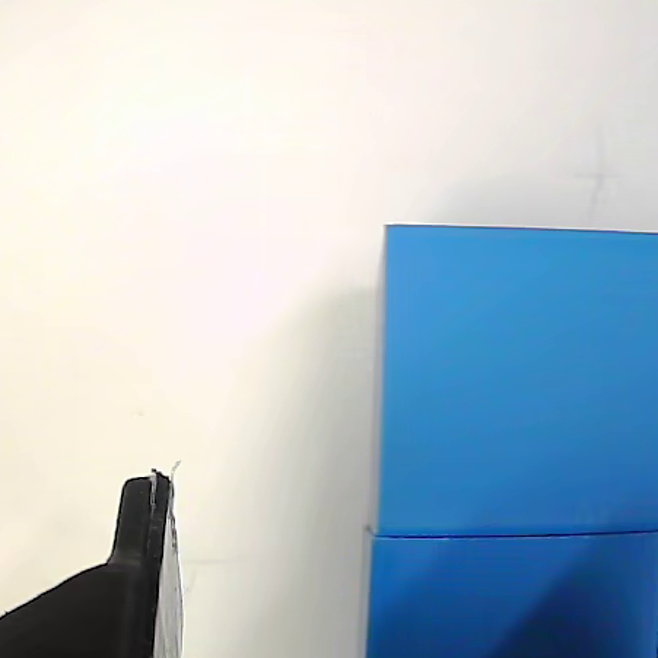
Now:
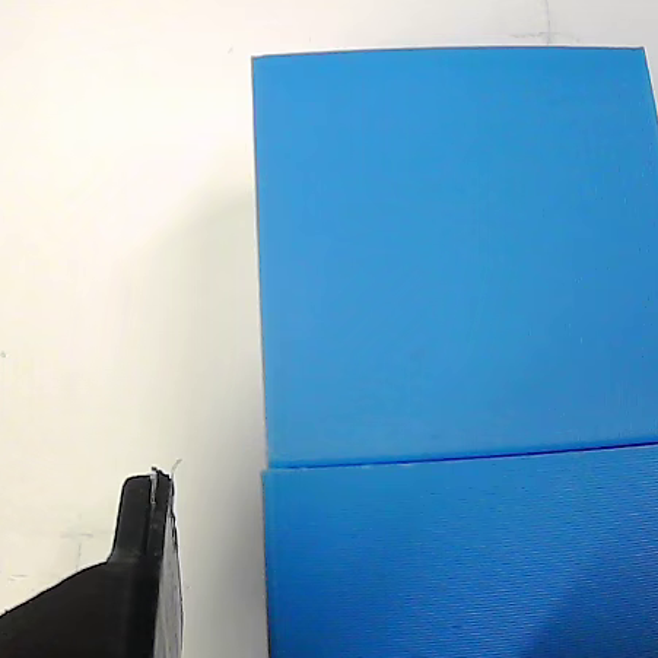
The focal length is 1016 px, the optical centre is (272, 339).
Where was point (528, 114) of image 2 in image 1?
[581, 285]
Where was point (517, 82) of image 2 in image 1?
[575, 259]
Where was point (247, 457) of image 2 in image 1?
[338, 505]
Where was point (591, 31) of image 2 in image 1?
[632, 176]
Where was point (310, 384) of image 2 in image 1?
[412, 476]
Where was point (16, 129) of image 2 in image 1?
[160, 222]
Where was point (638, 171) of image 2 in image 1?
[655, 332]
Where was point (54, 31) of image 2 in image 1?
[194, 139]
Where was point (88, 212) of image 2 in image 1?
[221, 300]
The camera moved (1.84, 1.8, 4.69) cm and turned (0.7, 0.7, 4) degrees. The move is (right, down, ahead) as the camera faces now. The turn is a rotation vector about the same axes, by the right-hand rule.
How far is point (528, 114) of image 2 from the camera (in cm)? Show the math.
In image 1: (581, 285)
Lens distortion: too large to triangulate
Depth by eye ≈ 12.3 cm
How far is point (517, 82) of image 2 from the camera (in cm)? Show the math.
In image 1: (575, 259)
Lens distortion: too large to triangulate
Depth by eye ≈ 12.4 cm
